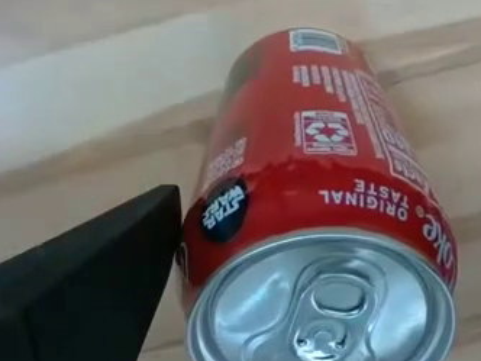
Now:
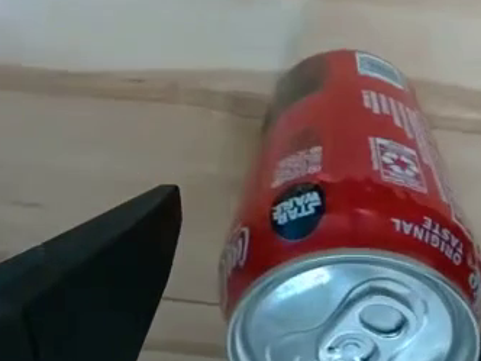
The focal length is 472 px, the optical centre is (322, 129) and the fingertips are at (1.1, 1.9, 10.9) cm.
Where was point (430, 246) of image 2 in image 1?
[367, 209]
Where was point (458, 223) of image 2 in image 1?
[399, 176]
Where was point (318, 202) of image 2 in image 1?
[241, 195]
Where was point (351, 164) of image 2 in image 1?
[273, 147]
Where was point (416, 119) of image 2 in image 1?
[355, 80]
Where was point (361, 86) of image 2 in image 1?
[292, 63]
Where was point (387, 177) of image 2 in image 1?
[310, 149]
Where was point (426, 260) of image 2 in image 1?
[366, 225]
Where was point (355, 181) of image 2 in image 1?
[277, 164]
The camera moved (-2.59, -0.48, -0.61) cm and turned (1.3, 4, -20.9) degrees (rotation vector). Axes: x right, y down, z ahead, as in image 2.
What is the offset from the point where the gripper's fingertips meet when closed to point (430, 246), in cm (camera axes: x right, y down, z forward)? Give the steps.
Same point in image 1: (367, 209)
Lens distortion: small
Without the rotation = (367, 209) rotated by (-1.3, -4, 20.9) degrees = (301, 225)
Shift in x = 301 - 430 = -129 px
Pixels from centre = 301 - 322 = -21 px
Depth = (focal length * move right - pixels from centre * move ahead) / shift = (472 * (-2.59) - (-21) * (-0.61)) / (-129) = (-1222.48 - 12.81) / (-129) = -1235.29 / (-129) = 9.6 cm
Right of the camera = (x - centre x) * depth / focal length = (430 - 322) * 9.6 / 472 = 2.2 cm
Down from the camera = (y - centre y) * depth / focal length = (246 - 129) * 9.6 / 472 = 2.4 cm
Offset = (right, down, depth) - fingertips = (2.2, 2.4, 9.6) - (1.1, 1.9, 10.9) = (1.1, 0.5, -1.3) cm
Would the fingertips close on that exact spot? yes
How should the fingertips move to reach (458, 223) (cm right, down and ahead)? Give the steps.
Same point in image 1: (399, 176)
Lens distortion: small
Without the rotation = (399, 176) rotated by (-1.3, -4, 20.9) degrees = (343, 205)
Shift in x = 343 - 458 = -115 px
Pixels from centre = 343 - 322 = 21 px
Depth = (focal length * move right - pixels from centre * move ahead) / shift = (472 * (-2.59) - 21 * (-0.61)) / (-115) = (-1222.48 - (-12.81)) / (-115) = -1209.67 / (-115) = 10.5 cm
Right of the camera = (x - centre x) * depth / focal length = (458 - 322) * 10.5 / 472 = 3.0 cm
Down from the camera = (y - centre y) * depth / focal length = (223 - 129) * 10.5 / 472 = 2.1 cm
Offset = (right, down, depth) - fingertips = (3.0, 2.1, 10.5) - (1.1, 1.9, 10.9) = (1.9, 0.2, -0.4) cm
Would the fingertips close on that exact spot? yes
